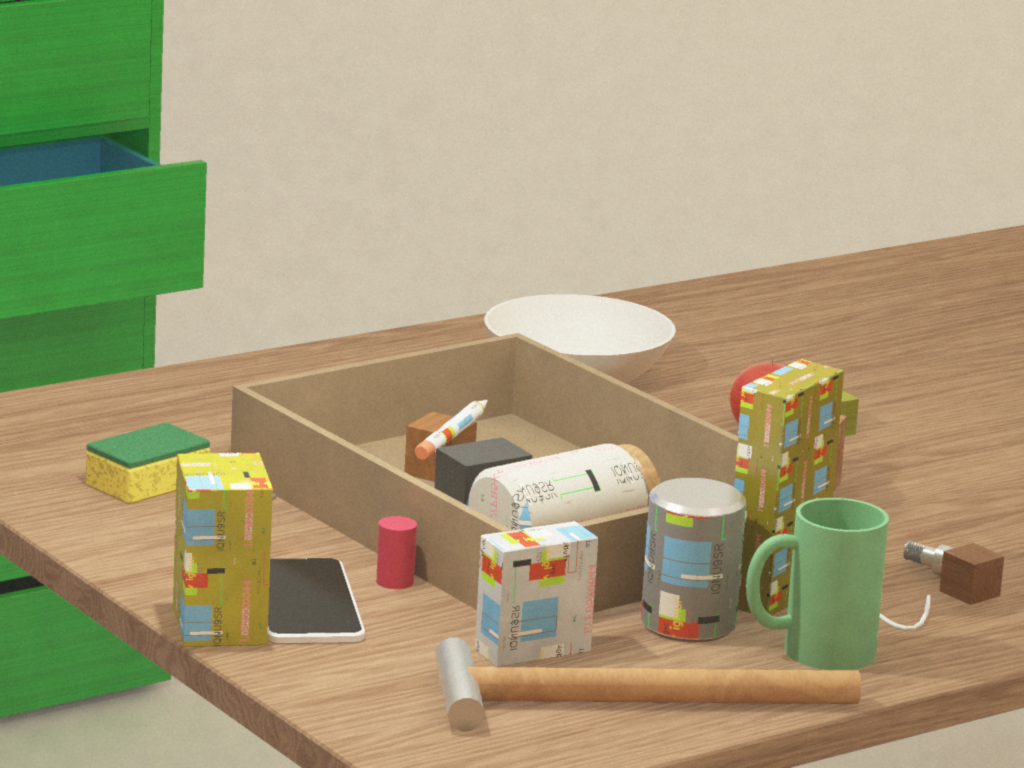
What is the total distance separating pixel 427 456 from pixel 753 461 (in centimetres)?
32.2

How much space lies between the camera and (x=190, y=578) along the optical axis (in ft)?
9.41

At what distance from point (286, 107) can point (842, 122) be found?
100.9 cm

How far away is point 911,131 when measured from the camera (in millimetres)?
6952

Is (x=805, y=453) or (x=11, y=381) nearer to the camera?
(x=805, y=453)

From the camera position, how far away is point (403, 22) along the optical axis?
7.51 metres

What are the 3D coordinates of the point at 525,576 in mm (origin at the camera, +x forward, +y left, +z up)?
(2869, -10, -144)

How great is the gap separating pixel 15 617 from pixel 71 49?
0.63 m

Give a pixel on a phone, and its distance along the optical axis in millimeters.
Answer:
(311, 603), 2959 millimeters

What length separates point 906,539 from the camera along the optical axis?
318.0cm

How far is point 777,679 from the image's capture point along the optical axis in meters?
2.83

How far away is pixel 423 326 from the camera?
3637 mm

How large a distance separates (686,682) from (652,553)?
0.487ft

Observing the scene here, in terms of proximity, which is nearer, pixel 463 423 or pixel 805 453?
pixel 805 453

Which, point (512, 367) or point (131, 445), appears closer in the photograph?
point (131, 445)

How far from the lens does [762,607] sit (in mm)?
2915

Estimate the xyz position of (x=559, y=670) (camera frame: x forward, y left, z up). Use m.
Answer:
(2.820, -0.035, -0.210)

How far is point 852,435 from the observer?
3414 millimetres

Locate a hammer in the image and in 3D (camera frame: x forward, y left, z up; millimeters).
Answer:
[627,685], at (2819, -85, -221)
